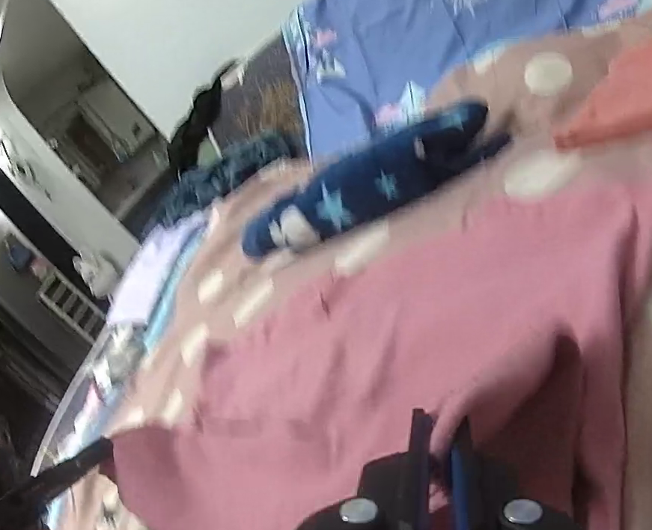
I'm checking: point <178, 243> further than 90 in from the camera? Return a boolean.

false

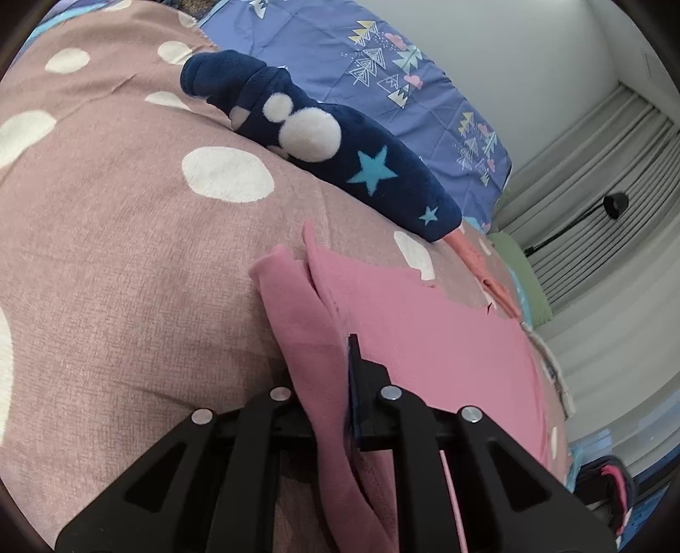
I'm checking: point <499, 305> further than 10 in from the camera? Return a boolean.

true

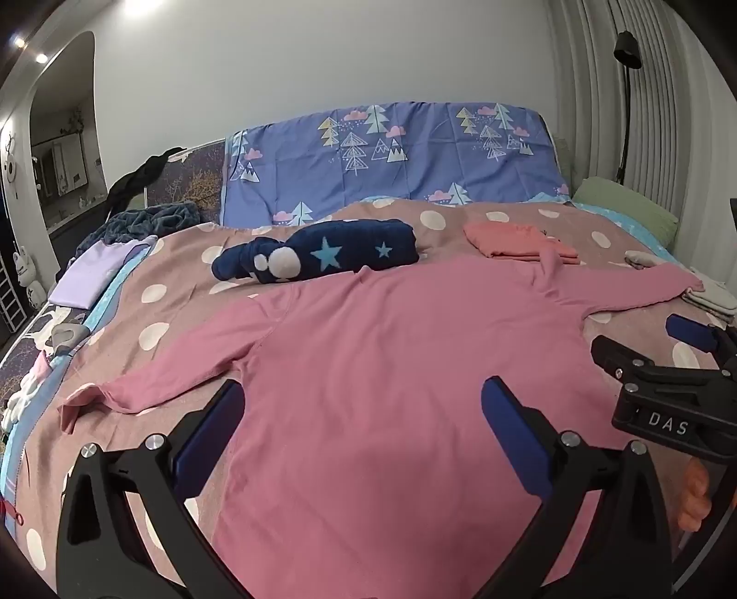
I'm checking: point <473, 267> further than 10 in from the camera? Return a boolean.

true

